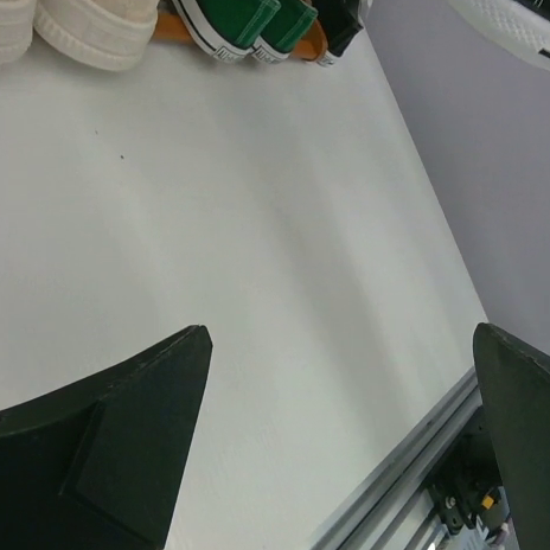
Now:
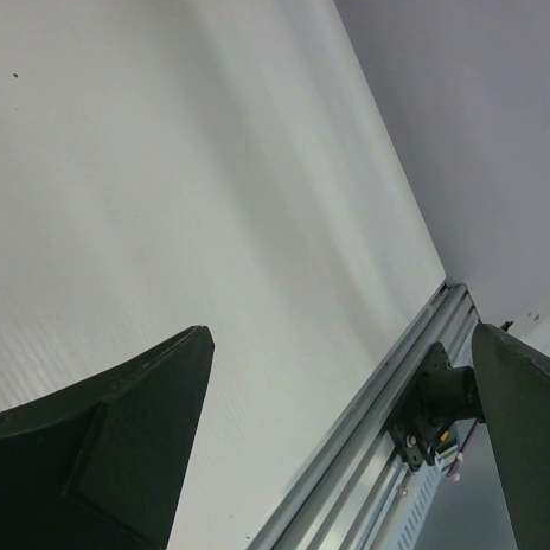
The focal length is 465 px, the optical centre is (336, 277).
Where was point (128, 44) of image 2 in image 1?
[207, 129]
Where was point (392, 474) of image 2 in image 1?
[429, 535]
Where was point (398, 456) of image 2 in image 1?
[437, 517]
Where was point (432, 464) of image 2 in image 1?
[472, 528]
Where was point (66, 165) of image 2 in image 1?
[149, 226]
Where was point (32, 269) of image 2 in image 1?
[114, 310]
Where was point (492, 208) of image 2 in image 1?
[544, 274]
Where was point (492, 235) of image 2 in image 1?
[545, 301]
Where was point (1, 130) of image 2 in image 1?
[103, 199]
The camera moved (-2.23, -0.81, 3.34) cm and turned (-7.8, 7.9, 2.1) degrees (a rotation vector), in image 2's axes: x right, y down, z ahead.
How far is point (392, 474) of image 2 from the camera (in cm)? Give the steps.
In image 1: (429, 535)
Lens distortion: small
Without the rotation = (429, 535) rotated by (7.8, -7.9, -2.1) degrees = (368, 452)
Parallax in x = 368 - 392 = -24 px
Pixels from centre = 368 - 336 = 32 px
Depth = (focal length × move right - pixels from centre × move ahead) / parallax = (465 × (-2.23) - 32 × 3.34) / (-24) = (-1036.95 - 106.88) / (-24) = -1143.83 / (-24) = 47.7 cm
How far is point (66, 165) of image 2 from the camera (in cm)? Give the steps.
In image 1: (149, 226)
Lens distortion: small
Without the rotation = (149, 226) rotated by (7.8, -7.9, -2.1) degrees = (60, 163)
Parallax in x = 60 - 66 = -6 px, too small to triangulate
Estimated depth ≈ 28.7 cm
